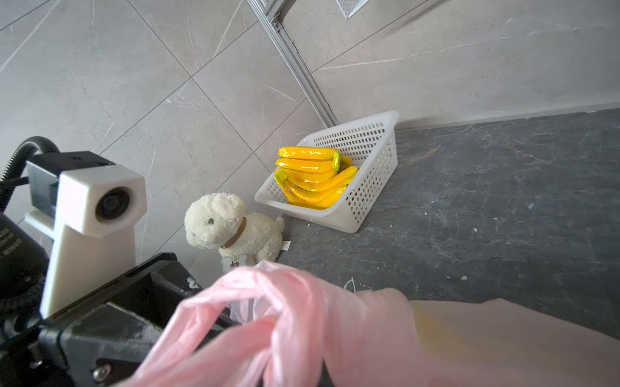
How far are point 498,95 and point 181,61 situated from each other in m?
0.71

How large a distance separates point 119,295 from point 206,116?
566 mm

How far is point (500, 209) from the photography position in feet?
0.95

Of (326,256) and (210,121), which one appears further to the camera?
(210,121)

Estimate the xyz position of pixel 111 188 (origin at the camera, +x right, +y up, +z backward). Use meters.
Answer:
(-0.099, 0.003, -0.115)

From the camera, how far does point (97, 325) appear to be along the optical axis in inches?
4.15

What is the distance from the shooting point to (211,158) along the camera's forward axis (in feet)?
2.07

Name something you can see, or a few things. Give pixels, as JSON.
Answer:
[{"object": "bag", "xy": [302, 318]}]

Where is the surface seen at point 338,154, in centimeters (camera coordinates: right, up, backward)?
(9.0, 8.2, -48.5)

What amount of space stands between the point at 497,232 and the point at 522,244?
1.04 inches

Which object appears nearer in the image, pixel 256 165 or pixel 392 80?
pixel 392 80

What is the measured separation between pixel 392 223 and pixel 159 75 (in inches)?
24.97

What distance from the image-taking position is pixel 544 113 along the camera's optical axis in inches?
13.46

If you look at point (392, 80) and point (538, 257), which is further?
point (392, 80)

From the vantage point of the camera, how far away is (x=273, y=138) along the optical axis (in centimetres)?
71.3

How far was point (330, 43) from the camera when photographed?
575mm

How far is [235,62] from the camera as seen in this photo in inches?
24.73

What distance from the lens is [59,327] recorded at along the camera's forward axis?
0.10 meters
